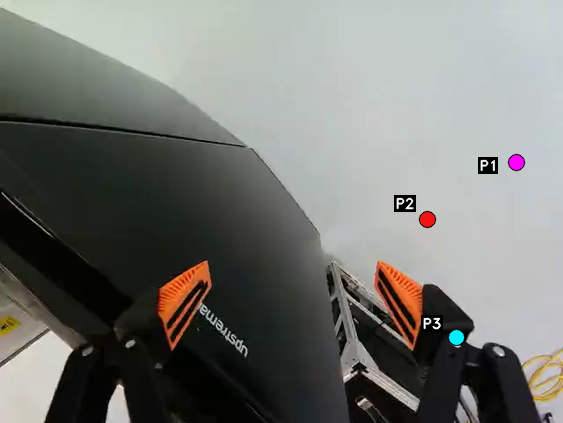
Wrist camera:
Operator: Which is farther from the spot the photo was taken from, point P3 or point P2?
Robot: point P2
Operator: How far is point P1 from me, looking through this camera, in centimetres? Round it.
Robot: 80 centimeters
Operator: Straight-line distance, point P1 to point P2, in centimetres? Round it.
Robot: 39 centimeters
